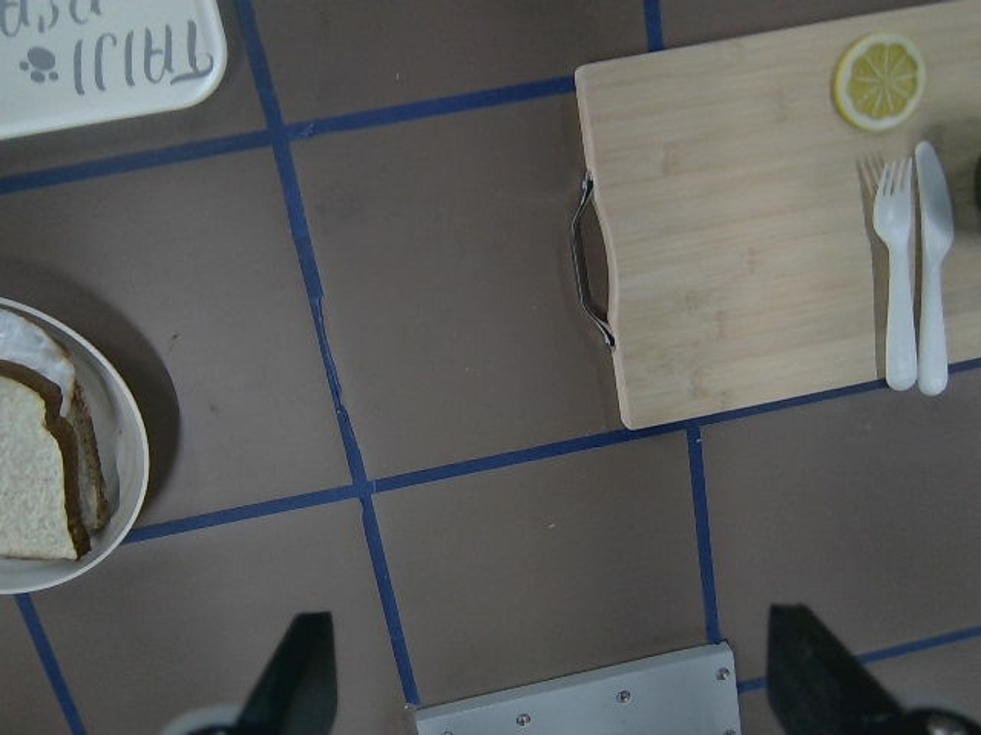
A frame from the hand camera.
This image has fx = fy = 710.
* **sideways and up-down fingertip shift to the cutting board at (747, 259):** 15.2 centimetres right, then 9.4 centimetres up.
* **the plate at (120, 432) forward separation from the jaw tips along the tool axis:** 30.2 centimetres.
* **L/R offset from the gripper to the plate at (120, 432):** 25.5 centimetres left.
